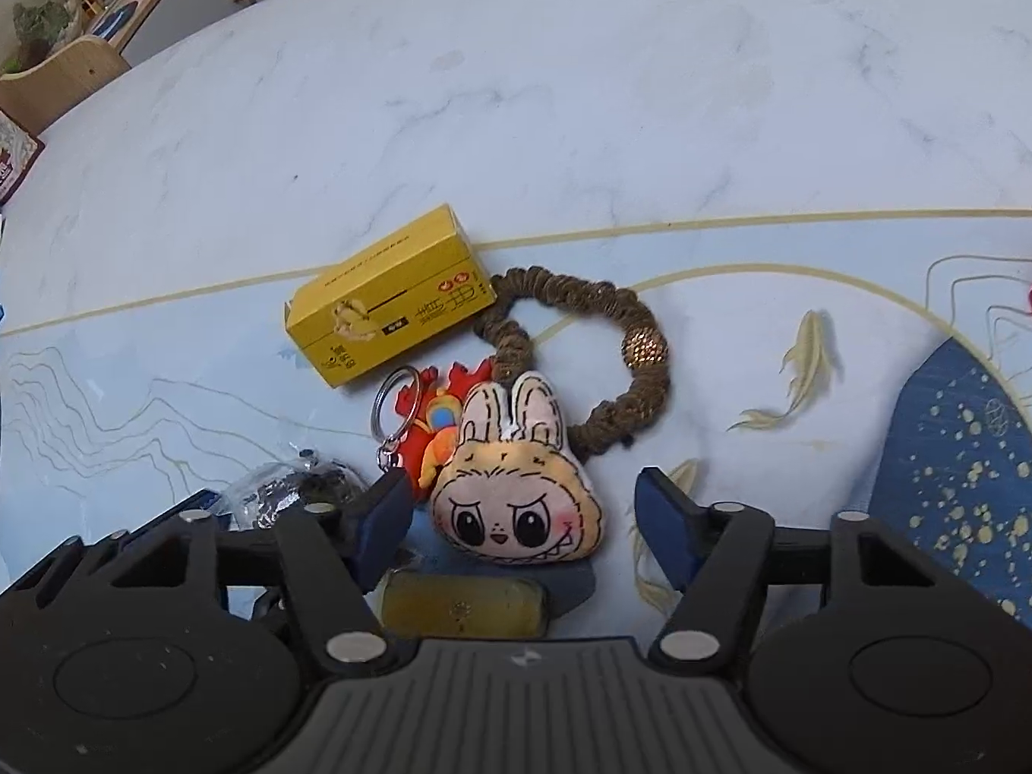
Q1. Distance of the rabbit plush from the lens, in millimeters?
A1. Roughly 153 mm.

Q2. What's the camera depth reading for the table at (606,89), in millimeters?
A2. Roughly 244 mm.

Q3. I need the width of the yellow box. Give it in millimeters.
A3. Roughly 39 mm.

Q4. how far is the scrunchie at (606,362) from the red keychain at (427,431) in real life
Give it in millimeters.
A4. Roughly 64 mm.

